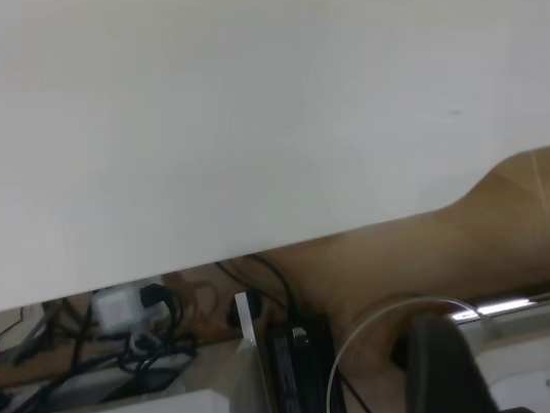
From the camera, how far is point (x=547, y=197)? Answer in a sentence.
Its depth is about 1.20 m.

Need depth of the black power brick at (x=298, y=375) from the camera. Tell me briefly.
About 1.21 m from the camera.

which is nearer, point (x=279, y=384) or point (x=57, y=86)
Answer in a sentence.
Point (x=57, y=86) is closer to the camera.

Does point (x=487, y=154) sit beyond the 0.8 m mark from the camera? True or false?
false

